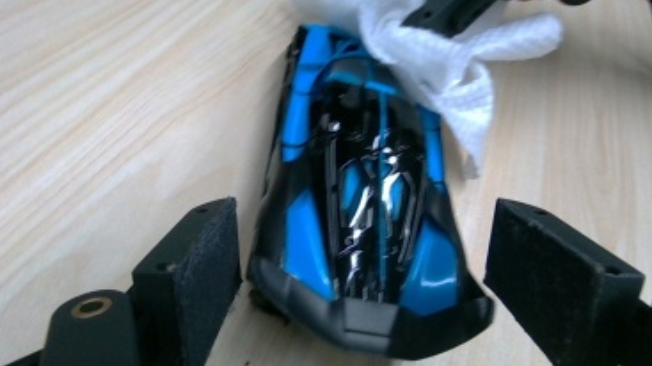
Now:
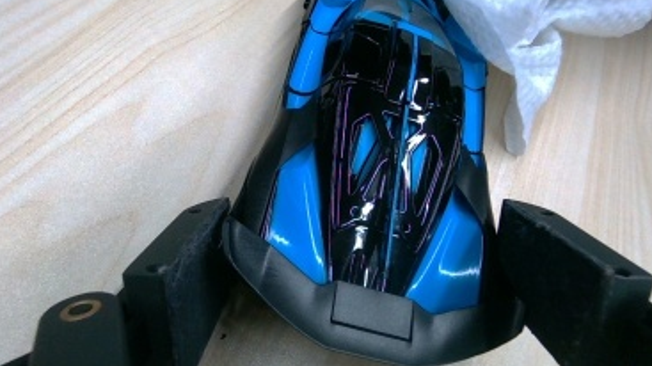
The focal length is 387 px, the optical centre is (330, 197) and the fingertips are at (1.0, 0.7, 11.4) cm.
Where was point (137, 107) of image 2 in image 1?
[157, 167]
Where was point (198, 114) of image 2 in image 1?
[209, 171]
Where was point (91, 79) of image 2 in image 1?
[116, 144]
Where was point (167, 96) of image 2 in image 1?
[182, 156]
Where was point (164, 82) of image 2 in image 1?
[179, 144]
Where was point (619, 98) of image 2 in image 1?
[562, 138]
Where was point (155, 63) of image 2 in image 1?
[170, 127]
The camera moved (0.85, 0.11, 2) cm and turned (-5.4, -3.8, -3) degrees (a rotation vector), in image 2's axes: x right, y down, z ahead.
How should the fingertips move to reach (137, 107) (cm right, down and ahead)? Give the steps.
Match in image 1: (157, 167)
Lens distortion: small
Without the rotation = (157, 167) rotated by (5.4, 3.8, 3) degrees = (188, 123)
Parallax in x = 188 - 137 = 51 px
Pixels from centre = 188 - 330 = -142 px
Depth = (focal length × move right - pixels from centre × move ahead) / parallax = (387 × 0.85 - (-142) × 2) / 51 = (328.95 - (-284)) / 51 = 612.95 / 51 = 12.0 cm
Right of the camera = (x - centre x) × depth / focal length = (137 - 330) × 12.0 / 387 = -6.0 cm
Down from the camera = (y - centre y) × depth / focal length = (107 - 197) × 12.0 / 387 = -2.8 cm
Offset = (right, down, depth) - fingertips = (-6.0, -2.8, 12.0) - (1.0, 0.7, 11.4) = (-7.0, -3.5, 0.6) cm
Would the fingertips close on that exact spot? no
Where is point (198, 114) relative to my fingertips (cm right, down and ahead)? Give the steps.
Match in image 1: (209, 171)
Lens distortion: small
Without the rotation = (209, 171) rotated by (5.4, 3.8, 3) degrees = (238, 129)
Parallax in x = 238 - 198 = 40 px
Pixels from centre = 238 - 330 = -92 px
Depth = (focal length × move right - pixels from centre × move ahead) / parallax = (387 × 0.85 - (-92) × 2) / 40 = (328.95 - (-184)) / 40 = 512.95 / 40 = 12.8 cm
Right of the camera = (x - centre x) × depth / focal length = (198 - 330) × 12.8 / 387 = -4.4 cm
Down from the camera = (y - centre y) × depth / focal length = (114 - 197) × 12.8 / 387 = -2.7 cm
Offset = (right, down, depth) - fingertips = (-4.4, -2.7, 12.8) - (1.0, 0.7, 11.4) = (-5.4, -3.4, 1.4) cm
Would the fingertips close on that exact spot? no
